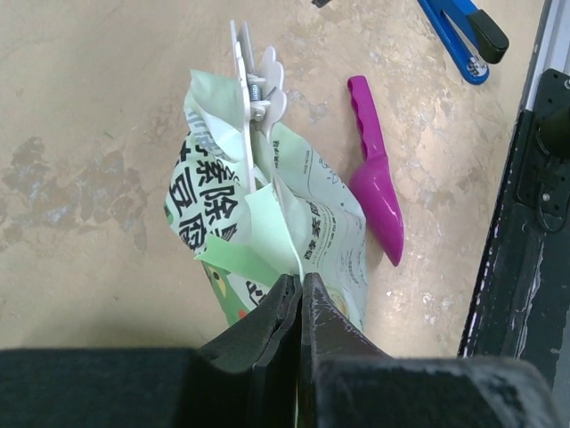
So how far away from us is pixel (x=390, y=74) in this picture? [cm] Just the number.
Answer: 48
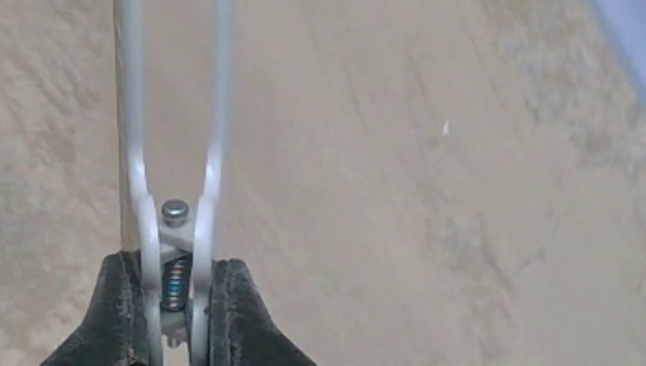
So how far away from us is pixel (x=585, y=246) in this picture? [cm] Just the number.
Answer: 49
